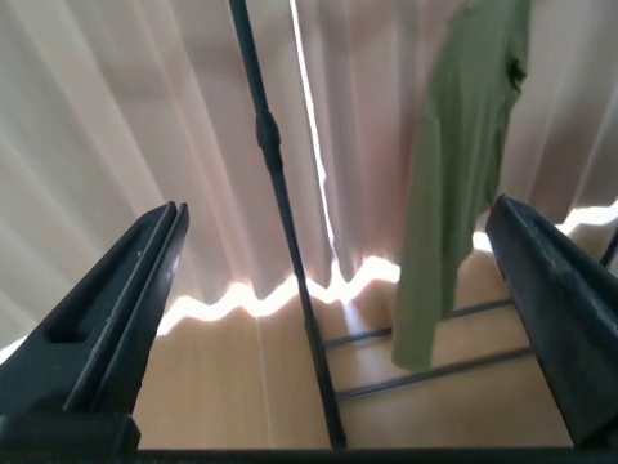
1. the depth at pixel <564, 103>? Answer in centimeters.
107.8 cm
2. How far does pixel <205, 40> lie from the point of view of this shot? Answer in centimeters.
77.6 cm
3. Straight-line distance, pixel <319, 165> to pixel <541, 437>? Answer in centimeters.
87.7 cm
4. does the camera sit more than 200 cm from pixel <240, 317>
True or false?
False
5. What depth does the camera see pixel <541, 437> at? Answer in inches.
40.7 in
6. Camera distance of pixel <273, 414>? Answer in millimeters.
1149 mm
